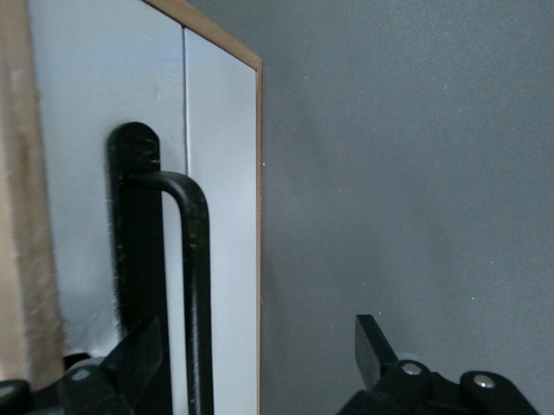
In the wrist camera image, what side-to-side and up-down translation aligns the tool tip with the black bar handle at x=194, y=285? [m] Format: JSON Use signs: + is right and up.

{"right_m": -0.03, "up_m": 0.03}

